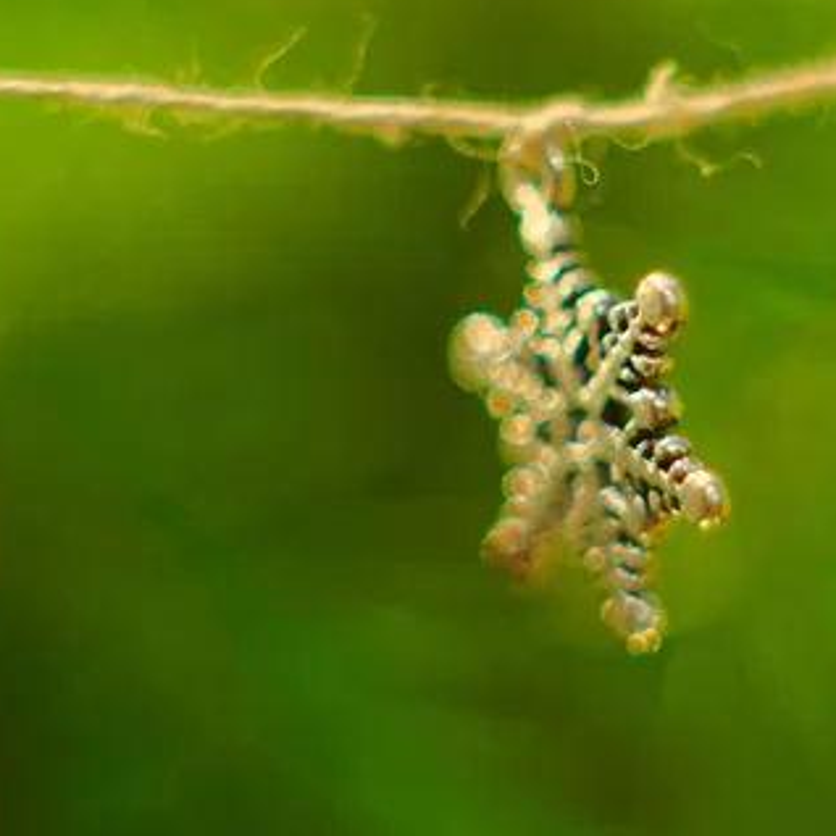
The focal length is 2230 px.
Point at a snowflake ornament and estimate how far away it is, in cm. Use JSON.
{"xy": [584, 416], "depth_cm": 10.1}
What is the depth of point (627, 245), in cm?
11.7
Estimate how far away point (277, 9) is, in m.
0.12
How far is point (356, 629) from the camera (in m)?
0.12
